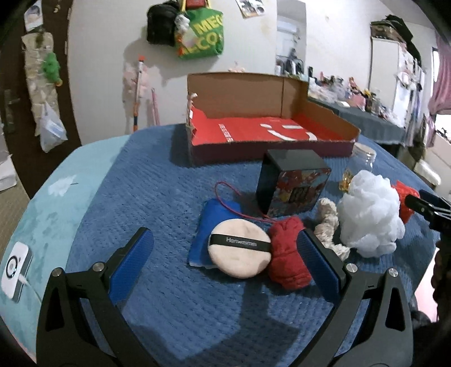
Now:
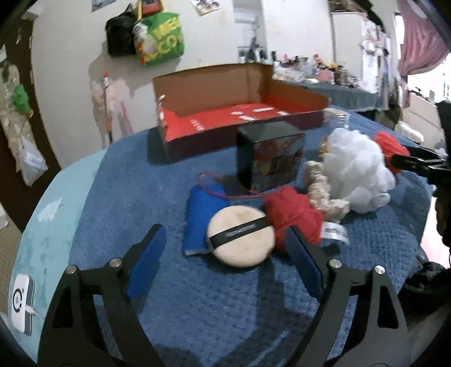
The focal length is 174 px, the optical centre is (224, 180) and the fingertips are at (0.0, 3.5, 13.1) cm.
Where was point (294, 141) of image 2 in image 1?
[319, 174]
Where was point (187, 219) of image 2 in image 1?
[199, 231]
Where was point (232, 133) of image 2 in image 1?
[259, 149]
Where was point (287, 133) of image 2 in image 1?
[314, 165]
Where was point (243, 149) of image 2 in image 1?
[267, 168]
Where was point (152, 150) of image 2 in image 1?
[175, 149]
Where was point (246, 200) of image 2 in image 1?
[259, 223]
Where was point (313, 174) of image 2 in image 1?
[324, 213]
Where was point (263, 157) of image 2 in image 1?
[286, 186]
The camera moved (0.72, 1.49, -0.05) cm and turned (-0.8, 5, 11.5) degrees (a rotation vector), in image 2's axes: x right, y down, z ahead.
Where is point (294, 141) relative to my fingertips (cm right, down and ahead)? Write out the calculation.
In image 1: (319, 174)
Lens distortion: too large to triangulate
Depth ≈ 17.0 cm
Right of the camera ≈ 7.4 cm
Down from the camera ≈ -4.1 cm
From the fingertips = (right, down, depth) - fingertips = (7.4, -4.1, 17.0) - (0.0, 3.5, 13.1) = (7.4, -7.6, 3.9) cm
Would the fingertips close on that exact spot? no
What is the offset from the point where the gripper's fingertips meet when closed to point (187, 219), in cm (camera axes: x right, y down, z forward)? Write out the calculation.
In image 1: (199, 231)
Lens distortion: small
Without the rotation = (199, 231) rotated by (0.8, -5, -11.5) degrees = (194, 235)
Disparity in y = 235 - 219 = 16 px
Pixels from centre = 235 - 180 = 55 px
Depth = (focal length * move down - pixels from centre * move ahead) / disparity = (174 * 1.49 - 55 * (-0.05)) / 16 = (259.26 - (-2.75)) / 16 = 262.01 / 16 = 16.4 cm
Right of the camera = (x - centre x) * depth / focal length = (187 - 224) * 16.4 / 174 = -3.5 cm
Down from the camera = (y - centre y) * depth / focal length = (219 - 180) * 16.4 / 174 = 3.7 cm
From the fingertips = (right, down, depth) - fingertips = (-3.5, 3.7, 16.4) - (0.0, 3.5, 13.1) = (-3.5, 0.2, 3.3) cm
Would the fingertips close on that exact spot? no
